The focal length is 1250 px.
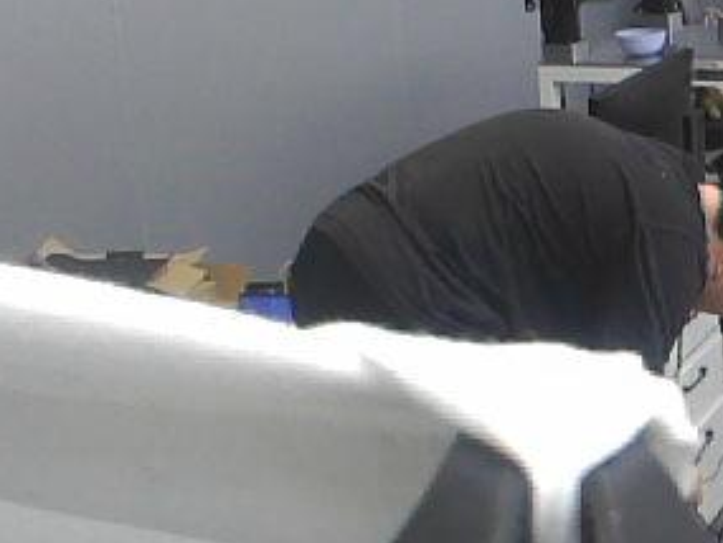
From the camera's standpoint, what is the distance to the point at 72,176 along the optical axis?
262.7 cm

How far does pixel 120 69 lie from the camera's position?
2675 millimetres

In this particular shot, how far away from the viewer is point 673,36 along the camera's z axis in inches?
130.58

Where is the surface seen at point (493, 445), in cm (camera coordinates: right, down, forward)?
(1.1, 1.5, 10.8)

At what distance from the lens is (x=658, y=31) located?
3.184 m

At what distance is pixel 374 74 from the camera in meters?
3.251

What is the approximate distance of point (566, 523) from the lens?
9.9cm

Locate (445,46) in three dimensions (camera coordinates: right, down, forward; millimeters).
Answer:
(228, -622, 3445)

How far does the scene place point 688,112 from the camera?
104.29 inches

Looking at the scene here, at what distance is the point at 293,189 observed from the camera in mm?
3085

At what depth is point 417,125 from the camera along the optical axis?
134.13 inches

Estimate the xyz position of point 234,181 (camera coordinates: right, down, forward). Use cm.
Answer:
(-28.9, -20.9, 294.7)
